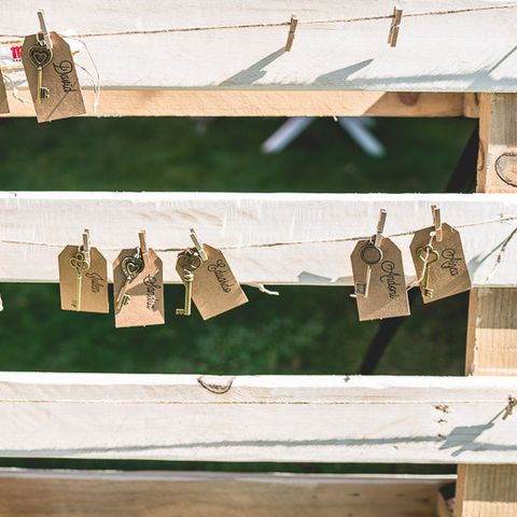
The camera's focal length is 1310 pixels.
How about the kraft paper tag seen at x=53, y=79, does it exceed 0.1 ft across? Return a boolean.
true
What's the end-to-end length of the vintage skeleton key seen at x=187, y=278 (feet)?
0.2 ft
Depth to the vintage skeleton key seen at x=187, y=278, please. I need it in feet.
4.3 ft
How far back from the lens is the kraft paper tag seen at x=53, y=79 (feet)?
4.2 ft
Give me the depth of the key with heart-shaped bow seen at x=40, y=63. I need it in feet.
4.1 ft
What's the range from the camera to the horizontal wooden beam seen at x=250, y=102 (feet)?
4.8 ft
